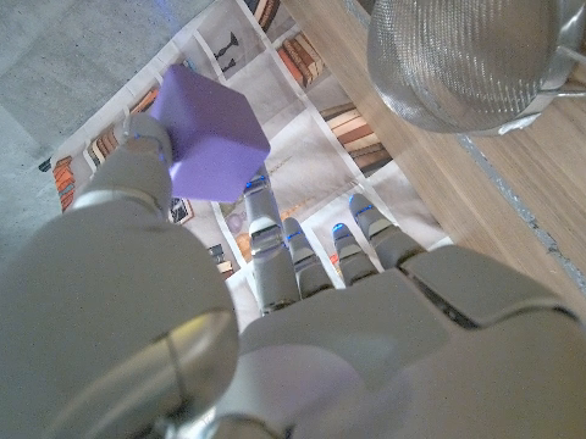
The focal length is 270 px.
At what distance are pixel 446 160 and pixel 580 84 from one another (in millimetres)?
197

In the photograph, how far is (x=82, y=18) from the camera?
70.3 centimetres

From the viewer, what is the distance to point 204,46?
792 millimetres

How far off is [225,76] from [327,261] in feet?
1.745

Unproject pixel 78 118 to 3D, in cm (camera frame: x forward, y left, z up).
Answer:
(88.9, 64.5, 28.0)

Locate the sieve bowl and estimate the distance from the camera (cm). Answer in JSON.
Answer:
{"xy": [466, 61], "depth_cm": 14.6}

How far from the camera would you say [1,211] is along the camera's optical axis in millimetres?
1035

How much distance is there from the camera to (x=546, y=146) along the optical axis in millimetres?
176

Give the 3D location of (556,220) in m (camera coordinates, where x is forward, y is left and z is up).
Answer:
(0.204, -0.212, 0.000)

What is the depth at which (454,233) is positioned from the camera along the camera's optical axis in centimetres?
44.4

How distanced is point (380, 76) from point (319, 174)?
1.362 ft

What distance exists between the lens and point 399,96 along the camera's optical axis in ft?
0.577

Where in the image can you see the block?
[211, 134]

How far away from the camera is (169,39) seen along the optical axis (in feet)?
2.680

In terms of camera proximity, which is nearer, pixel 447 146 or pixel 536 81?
pixel 536 81

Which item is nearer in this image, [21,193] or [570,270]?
[570,270]

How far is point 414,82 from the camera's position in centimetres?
16.5

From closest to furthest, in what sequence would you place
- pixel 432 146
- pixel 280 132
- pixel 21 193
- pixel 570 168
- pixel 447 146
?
pixel 570 168, pixel 447 146, pixel 432 146, pixel 280 132, pixel 21 193

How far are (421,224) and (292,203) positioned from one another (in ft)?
0.880
